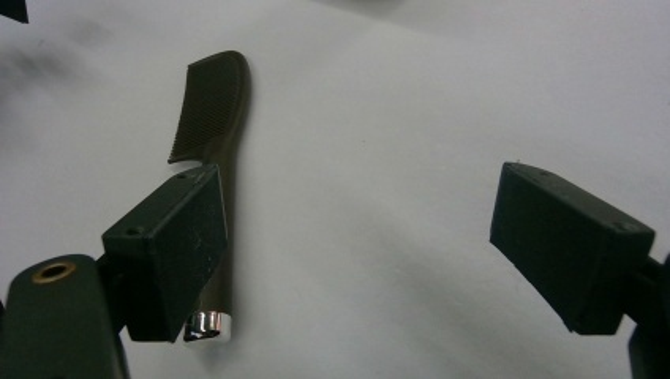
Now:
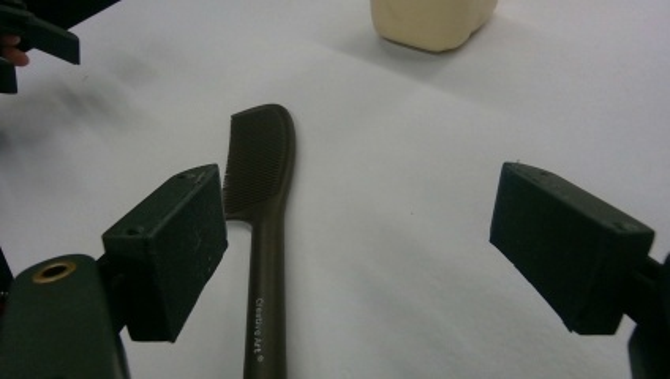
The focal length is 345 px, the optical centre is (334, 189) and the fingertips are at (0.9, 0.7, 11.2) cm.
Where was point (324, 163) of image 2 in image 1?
[278, 102]
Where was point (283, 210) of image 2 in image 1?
[235, 147]
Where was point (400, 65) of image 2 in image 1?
[357, 5]
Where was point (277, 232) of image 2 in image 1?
[226, 166]
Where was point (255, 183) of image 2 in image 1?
[207, 125]
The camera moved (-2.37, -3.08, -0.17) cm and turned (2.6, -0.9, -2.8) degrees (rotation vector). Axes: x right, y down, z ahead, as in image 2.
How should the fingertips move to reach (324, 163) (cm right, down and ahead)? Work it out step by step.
In image 1: (278, 102)
Lens distortion: small
With the camera's turn undone = (278, 102) rotated by (-2.6, 0.9, 2.8) degrees = (288, 116)
Parallax in y = 116 - 163 = -47 px
Pixels from centre = 116 - 189 = -73 px
Depth = (focal length · move down - pixels from centre · move ahead) / parallax = (345 · (-3.08) - (-73) · (-0.17)) / (-47) = (-1062.6 - 12.41) / (-47) = -1075.01 / (-47) = 22.9 cm
Right of the camera = (x - centre x) · depth / focal length = (324 - 334) · 22.9 / 345 = -0.7 cm
Down from the camera = (y - centre y) · depth / focal length = (163 - 189) · 22.9 / 345 = -1.7 cm
From the fingertips = (right, down, depth) - fingertips = (-0.7, -1.7, 22.9) - (0.9, 0.7, 11.2) = (-1.6, -2.4, 11.7) cm
If I closed now, would that point be between the fingertips? no
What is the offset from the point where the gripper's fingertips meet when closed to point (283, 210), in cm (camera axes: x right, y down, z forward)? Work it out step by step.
In image 1: (235, 147)
Lens distortion: small
With the camera's turn undone = (235, 147) rotated by (-2.6, 0.9, 2.8) degrees = (243, 158)
Parallax in y = 158 - 210 = -52 px
Pixels from centre = 158 - 189 = -31 px
Depth = (focal length · move down - pixels from centre · move ahead) / parallax = (345 · (-3.08) - (-31) · (-0.17)) / (-52) = (-1062.6 - 5.27) / (-52) = -1067.87 / (-52) = 20.5 cm
Right of the camera = (x - centre x) · depth / focal length = (283 - 334) · 20.5 / 345 = -3.0 cm
Down from the camera = (y - centre y) · depth / focal length = (210 - 189) · 20.5 / 345 = 1.2 cm
From the fingertips = (right, down, depth) - fingertips = (-3.0, 1.2, 20.5) - (0.9, 0.7, 11.2) = (-3.9, 0.5, 9.3) cm
If I closed now, would that point be between the fingertips? no
